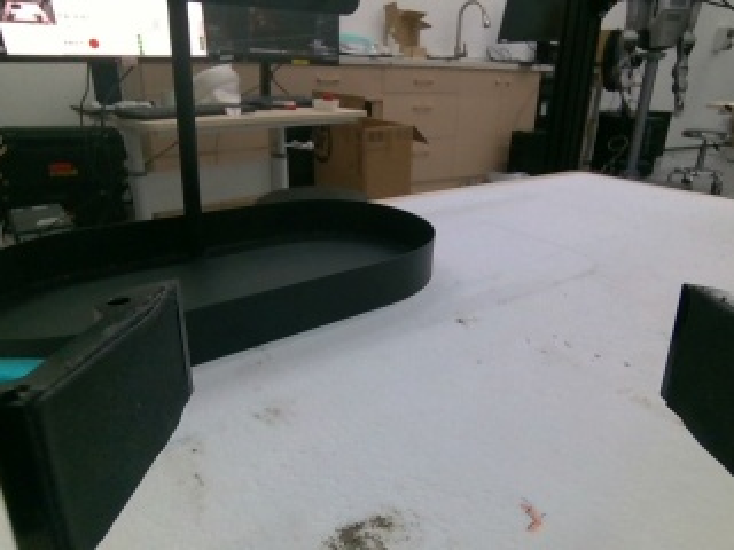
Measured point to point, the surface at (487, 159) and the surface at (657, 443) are 339.1 cm apart.
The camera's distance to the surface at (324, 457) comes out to 18.9 cm.
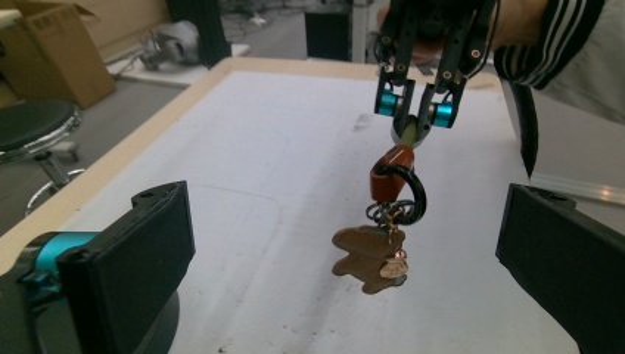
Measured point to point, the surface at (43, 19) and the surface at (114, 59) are 85.0 cm apart.
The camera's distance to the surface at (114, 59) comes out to 246.1 cm.
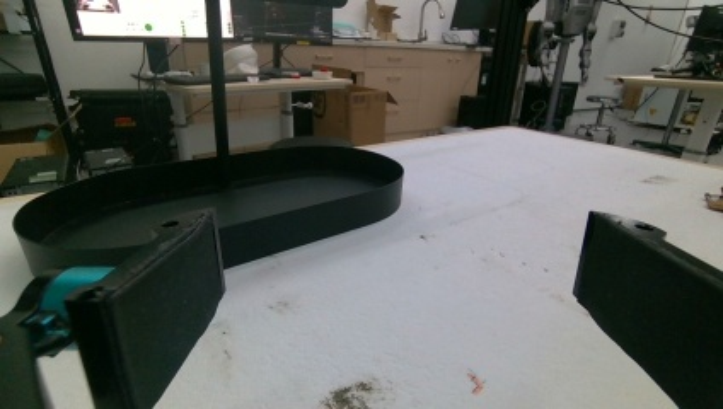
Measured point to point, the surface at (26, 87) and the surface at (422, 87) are 270.5 cm apart.
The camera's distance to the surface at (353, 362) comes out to 17.5 cm.
